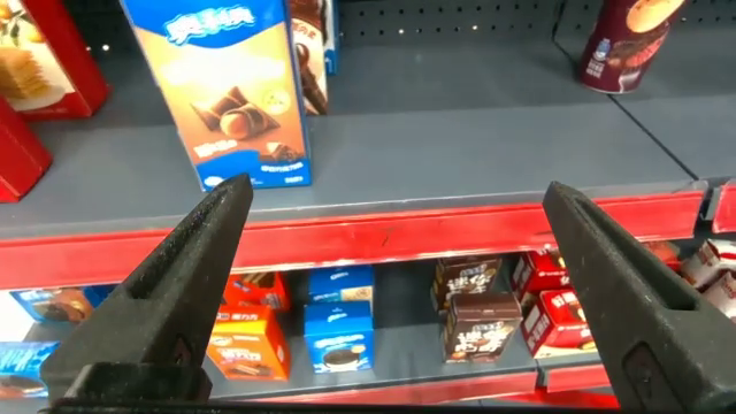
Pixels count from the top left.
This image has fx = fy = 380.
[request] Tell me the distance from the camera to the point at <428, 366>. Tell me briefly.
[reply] 0.548m, roughly.
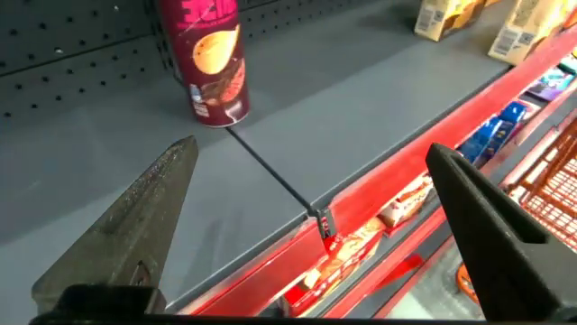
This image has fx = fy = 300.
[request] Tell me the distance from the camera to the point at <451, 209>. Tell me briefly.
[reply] 0.104m, roughly.
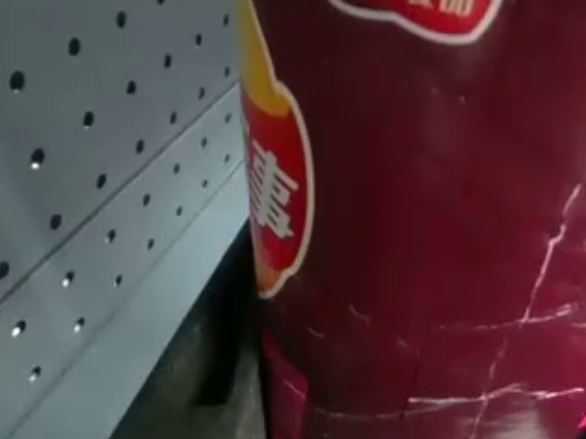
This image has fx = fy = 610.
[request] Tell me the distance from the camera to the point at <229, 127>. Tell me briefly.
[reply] 0.307m, roughly.
